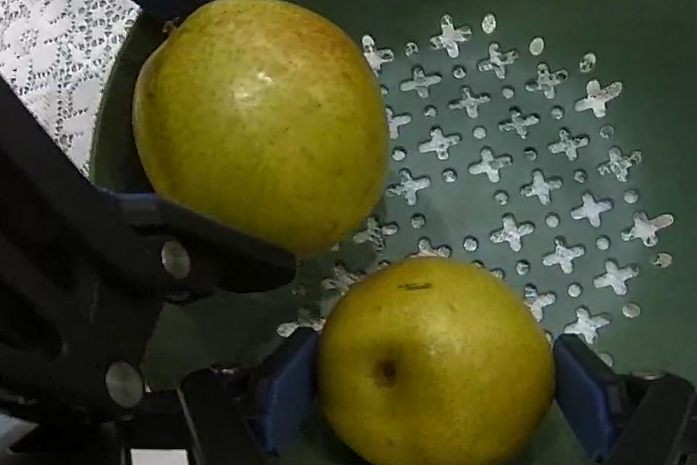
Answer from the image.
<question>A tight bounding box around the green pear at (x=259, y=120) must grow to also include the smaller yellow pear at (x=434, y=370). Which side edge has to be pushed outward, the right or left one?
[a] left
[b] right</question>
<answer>[b] right</answer>
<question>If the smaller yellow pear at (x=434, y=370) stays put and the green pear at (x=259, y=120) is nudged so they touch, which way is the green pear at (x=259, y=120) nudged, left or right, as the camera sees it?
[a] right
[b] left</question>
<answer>[a] right</answer>
